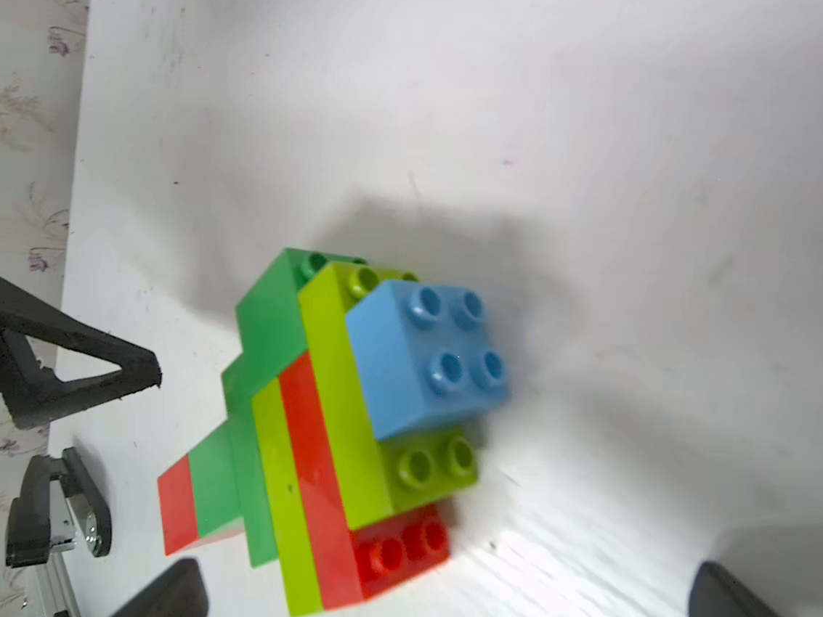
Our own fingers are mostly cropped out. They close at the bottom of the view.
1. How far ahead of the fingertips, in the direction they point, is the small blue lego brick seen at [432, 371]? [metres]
0.031
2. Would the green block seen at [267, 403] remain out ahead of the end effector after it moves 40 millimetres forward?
yep
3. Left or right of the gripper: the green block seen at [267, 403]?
left
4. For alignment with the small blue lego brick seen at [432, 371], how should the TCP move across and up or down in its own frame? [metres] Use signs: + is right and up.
-0.002, 0.027
